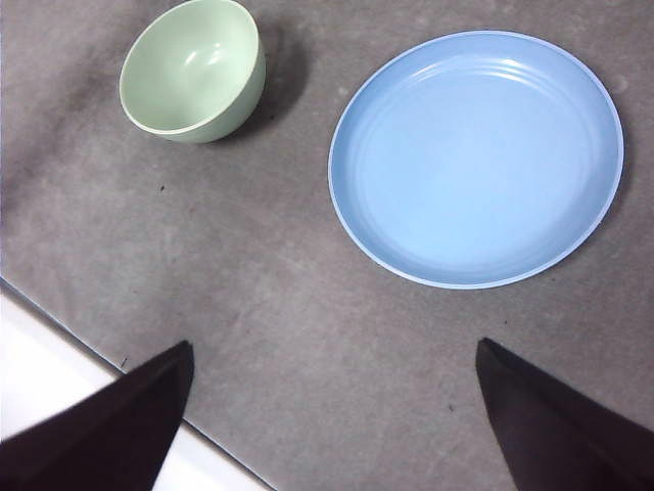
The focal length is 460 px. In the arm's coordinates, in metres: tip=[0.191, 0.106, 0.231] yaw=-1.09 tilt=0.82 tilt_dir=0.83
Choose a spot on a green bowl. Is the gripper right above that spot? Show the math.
Green bowl: pixel (194, 69)
Spot straight below the gripper: (441, 401)
Offset right in the image ≈ -0.212 m
Offset up in the image ≈ 0.308 m
Image right, in the arm's axes = (cos(yaw), sin(yaw)) = (cos(-1.09), sin(-1.09)) = (0.462, -0.887)
Image up, in the arm's axes = (-sin(yaw), cos(yaw)) = (0.887, 0.462)
Move = offset right × image right + offset up × image up = -0.212 × (0.462, -0.887) + 0.308 × (0.887, 0.462) = (0.175, 0.330) m
Target = tip + move = (0.191, 0.106) + (0.175, 0.330) = (0.366, 0.436) m
Distance to move = √(0.175² + 0.330²) = 0.374 m
Lined up (within 0.02 m)? 0.374 ≥ 0.02, so no
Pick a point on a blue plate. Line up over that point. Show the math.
Blue plate: pixel (475, 155)
Spot straight below the gripper: (441, 401)
Offset right in the image ≈ 0.039 m
Offset up in the image ≈ 0.175 m
Image right, in the arm's axes = (cos(yaw), sin(yaw)) = (cos(-1.09), sin(-1.09)) = (0.462, -0.887)
Image up, in the arm's axes = (-sin(yaw), cos(yaw)) = (0.887, 0.462)
Move = offset right × image right + offset up × image up = 0.039 × (0.462, -0.887) + 0.175 × (0.887, 0.462) = (0.173, 0.046) m
Target = tip + move = (0.191, 0.106) + (0.173, 0.046) = (0.364, 0.152) m
Distance to move = √(0.173² + 0.046²) = 0.179 m
Lined up already (within 0.02 m)? 0.179 ≥ 0.02, so no
